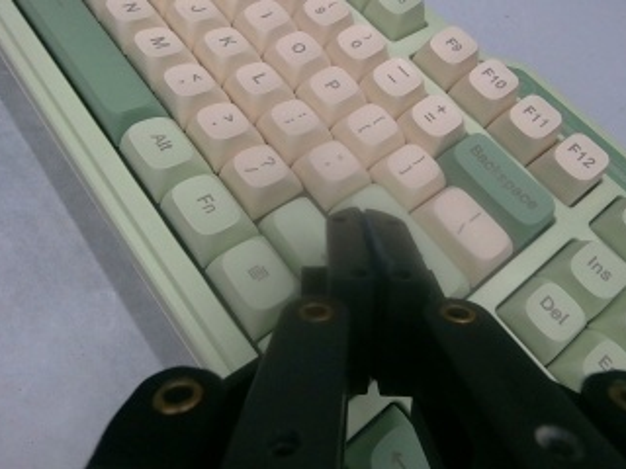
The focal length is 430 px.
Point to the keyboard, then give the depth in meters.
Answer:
[304,127], 0.127 meters

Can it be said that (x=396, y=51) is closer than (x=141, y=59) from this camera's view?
No

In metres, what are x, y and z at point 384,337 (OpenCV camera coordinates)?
(0.013, 0.019, 0.077)

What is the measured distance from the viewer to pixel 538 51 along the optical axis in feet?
0.722

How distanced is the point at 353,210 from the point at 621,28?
24.6 centimetres

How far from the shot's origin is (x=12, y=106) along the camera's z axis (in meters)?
0.151

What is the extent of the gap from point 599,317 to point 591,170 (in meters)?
0.045

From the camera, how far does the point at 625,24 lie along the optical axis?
0.249 meters

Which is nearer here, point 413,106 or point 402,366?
point 402,366

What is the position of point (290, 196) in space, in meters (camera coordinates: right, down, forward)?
(-0.006, -0.011, 0.118)

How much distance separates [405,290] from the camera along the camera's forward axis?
2.96 inches

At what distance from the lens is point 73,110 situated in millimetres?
129

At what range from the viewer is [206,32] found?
0.143 metres

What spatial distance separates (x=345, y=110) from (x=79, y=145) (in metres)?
0.080

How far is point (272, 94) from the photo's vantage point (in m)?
0.132

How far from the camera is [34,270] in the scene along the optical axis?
125 mm

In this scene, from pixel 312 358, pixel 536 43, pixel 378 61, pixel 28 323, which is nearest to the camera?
pixel 312 358

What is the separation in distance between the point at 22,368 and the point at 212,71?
10.1cm
